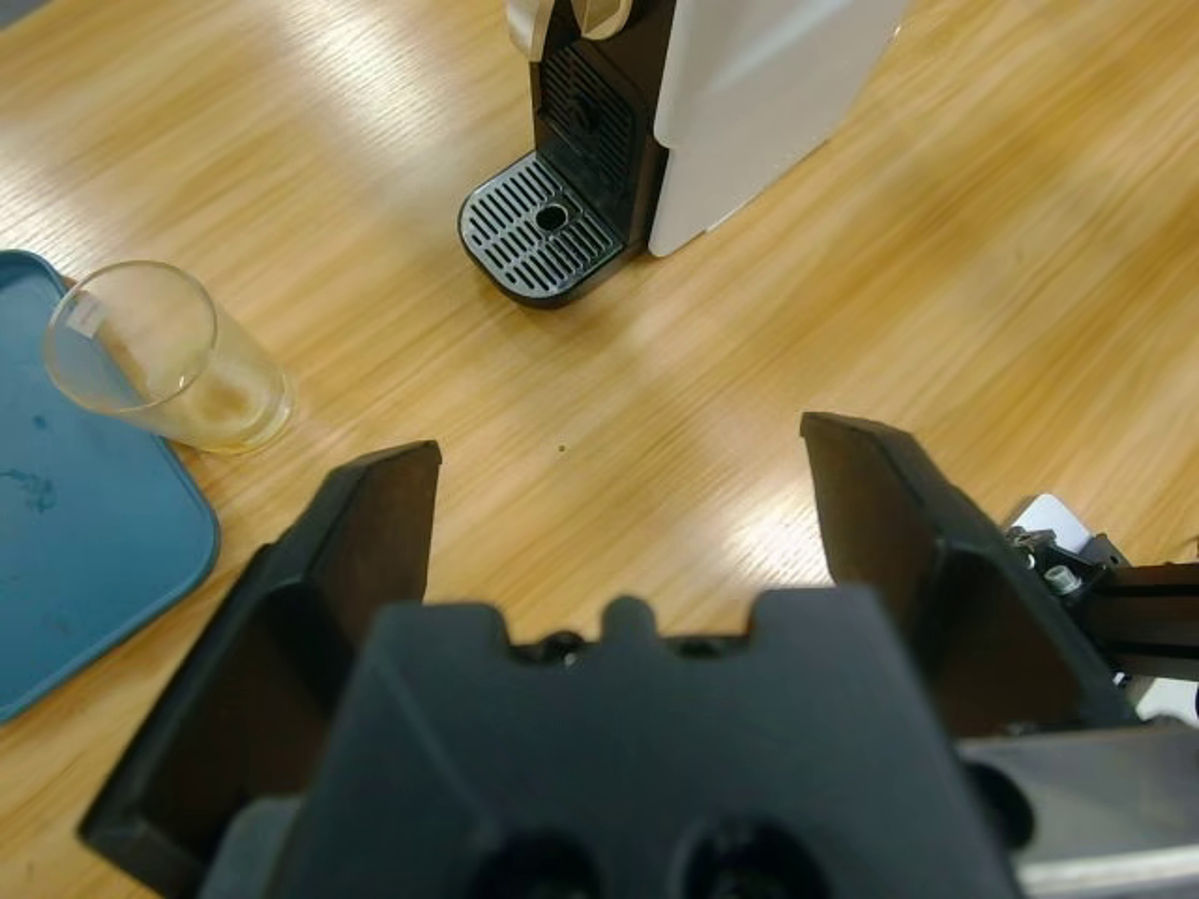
How wide does the drip tray seen at x=527, y=225 measure?
A) 4.3 cm
B) 16.1 cm
C) 8.3 cm
D) 31.2 cm
C
How far from the drip tray seen at x=527, y=225 is the coffee machine seen at x=671, y=103?
A) 12.5 cm
B) 4.0 cm
C) 2.3 cm
D) 7.1 cm
A
How far from the camera would you say the drip tray seen at x=527, y=225 is?
A) 15.7 cm
B) 33.2 cm
B
Find the depth of the blue tray seen at x=105, y=523.
A) 86.6 cm
B) 50.8 cm
C) 29.8 cm
D) 17.5 cm
C
